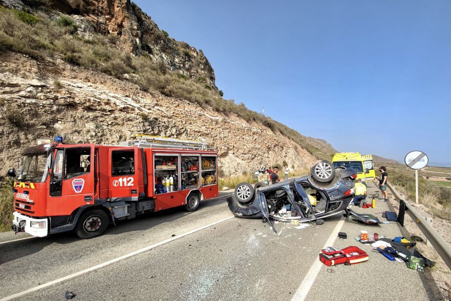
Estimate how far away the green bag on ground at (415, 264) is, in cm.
347.9
